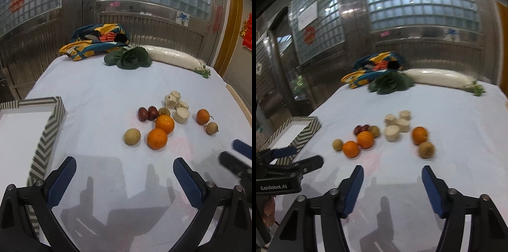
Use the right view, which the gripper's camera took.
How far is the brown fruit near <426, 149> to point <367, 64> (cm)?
It comes to 62.7 cm.

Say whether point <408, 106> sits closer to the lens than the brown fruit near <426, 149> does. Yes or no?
No

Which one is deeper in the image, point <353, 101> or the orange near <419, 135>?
Point <353, 101>, it's more distant.

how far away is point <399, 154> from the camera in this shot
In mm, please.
It's 205 mm away.

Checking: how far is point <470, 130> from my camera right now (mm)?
Depth: 210 mm.

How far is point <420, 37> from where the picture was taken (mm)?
That's 481 mm.

